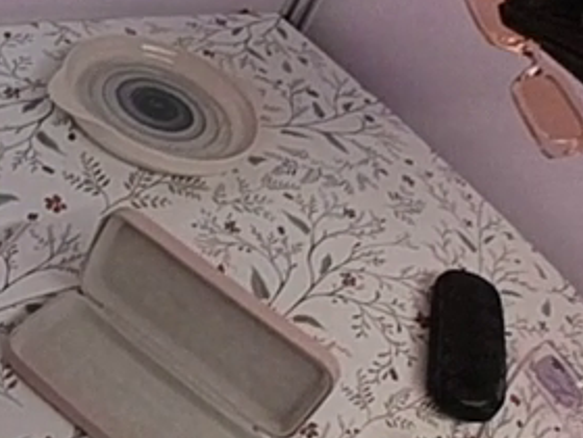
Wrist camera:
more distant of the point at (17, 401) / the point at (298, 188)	the point at (298, 188)
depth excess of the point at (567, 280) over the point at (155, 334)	16 in
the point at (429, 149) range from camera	33 in
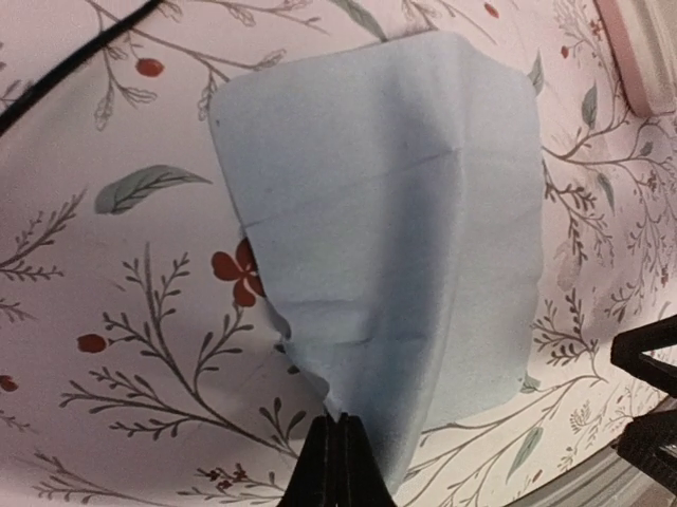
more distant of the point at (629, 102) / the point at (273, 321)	the point at (629, 102)
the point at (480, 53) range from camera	5 in
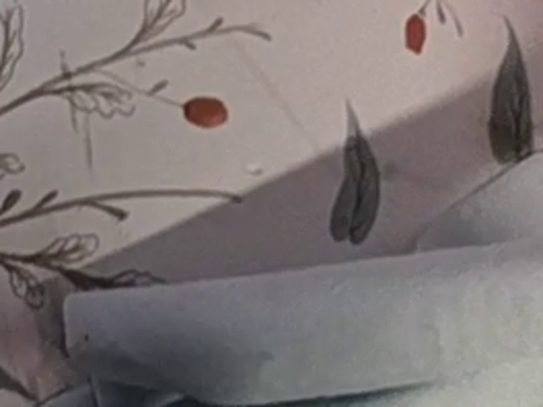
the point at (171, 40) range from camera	5 in
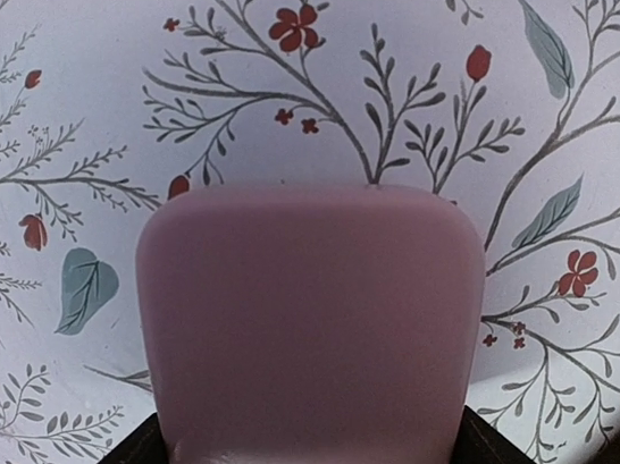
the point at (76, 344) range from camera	4 in
